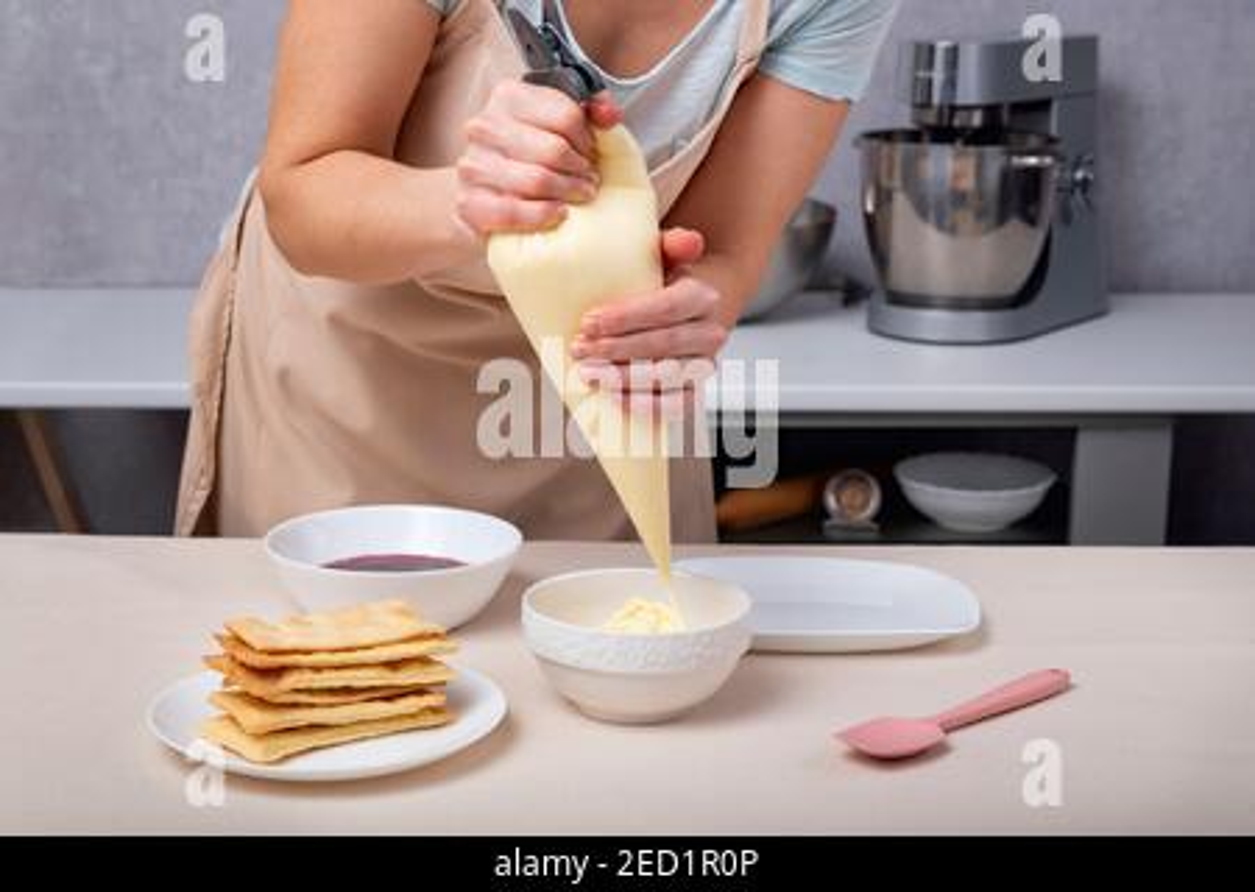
Question: The white plate at column 341, row 759 or the white ceramic bowl at column 397, row 539: which one is nearer the camera?
(A) the white ceramic bowl
(B) the white plate
Answer: B

Question: I want to know how far the pink spatula at column 952, row 717 is from the camera.
(A) 0.5 m
(B) 1.0 m
(C) 1.8 m
Answer: C

Question: Could you estimate how far the stand mixer at column 985, row 196 is from the camera?
(A) 6.3 m
(B) 3.0 m
Answer: B

